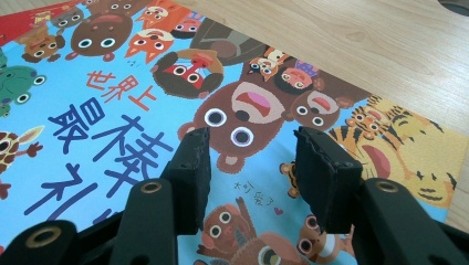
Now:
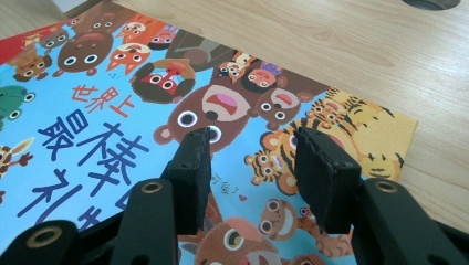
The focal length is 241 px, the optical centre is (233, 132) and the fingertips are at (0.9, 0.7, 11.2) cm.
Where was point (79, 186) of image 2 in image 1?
[94, 184]
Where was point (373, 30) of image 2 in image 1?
[410, 34]
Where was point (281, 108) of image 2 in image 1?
[319, 113]
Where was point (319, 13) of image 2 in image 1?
[352, 12]
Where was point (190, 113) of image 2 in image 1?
[218, 111]
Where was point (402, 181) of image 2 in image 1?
[452, 205]
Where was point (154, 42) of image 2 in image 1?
[177, 30]
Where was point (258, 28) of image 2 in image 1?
[287, 23]
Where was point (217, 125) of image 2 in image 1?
[248, 127]
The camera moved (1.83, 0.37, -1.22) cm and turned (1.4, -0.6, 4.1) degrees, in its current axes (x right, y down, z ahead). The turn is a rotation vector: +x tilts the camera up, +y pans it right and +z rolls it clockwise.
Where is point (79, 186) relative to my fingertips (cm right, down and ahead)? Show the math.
In image 1: (94, 184)
Lens distortion: small
With the camera's turn undone = (94, 184) rotated by (-1.4, 0.6, -4.1) degrees = (101, 200)
Parallax in x = 101 − 79 = 22 px
Pixels from centre = 101 − 233 = -132 px
Depth = (focal length × move right − pixels from centre × move ahead) ÷ parallax = (241 × 1.83 − (-132) × (-1.22)) ÷ 22 = (441.03 − 161.04) ÷ 22 = 279.99 ÷ 22 = 12.7 cm
Right of the camera = (x − centre x) × depth ÷ focal length = (79 − 233) × 12.7 ÷ 241 = -8.1 cm
Down from the camera = (y − centre y) × depth ÷ focal length = (186 − 132) × 12.7 ÷ 241 = 2.8 cm
From the fingertips = (right, down, depth) − fingertips = (-8.1, 2.8, 12.7) − (0.9, 0.7, 11.2) = (-9.0, 2.1, 1.5) cm
If I closed now, would that point be between the fingertips? no
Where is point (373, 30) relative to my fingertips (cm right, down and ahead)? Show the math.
In image 1: (410, 34)
Lens distortion: small
With the camera's turn undone = (410, 34) rotated by (-1.4, 0.6, -4.1) degrees = (405, 28)
Parallax in x = 405 − 373 = 32 px
Pixels from centre = 405 − 233 = 172 px
Depth = (focal length × move right − pixels from centre × move ahead) ÷ parallax = (241 × 1.83 − 172 × (-1.22)) ÷ 32 = (441.03 − (-209.84)) ÷ 32 = 650.87 ÷ 32 = 20.3 cm
Right of the camera ≈ 11.9 cm
Down from the camera ≈ -8.7 cm
From the fingertips = (right, down, depth) − fingertips = (11.9, -8.7, 20.3) − (0.9, 0.7, 11.2) = (11.0, -9.4, 9.1) cm
If I closed now, would that point be between the fingertips? no
